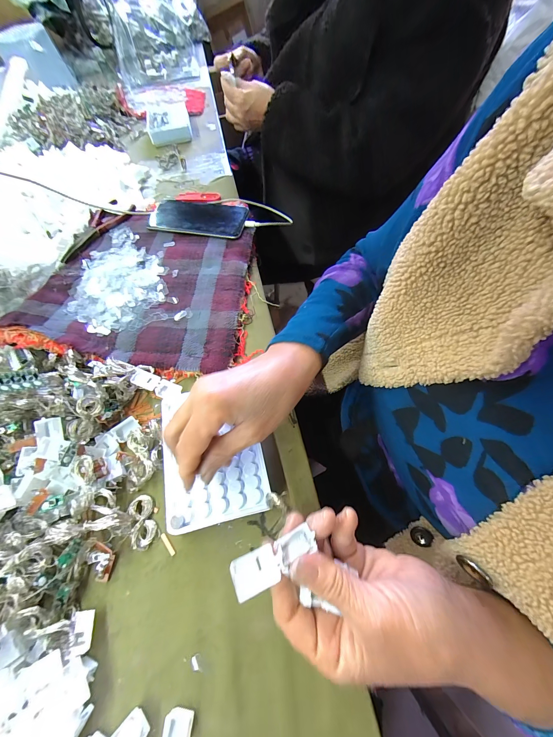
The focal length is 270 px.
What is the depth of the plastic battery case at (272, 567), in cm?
17.5
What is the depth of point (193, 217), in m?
0.456
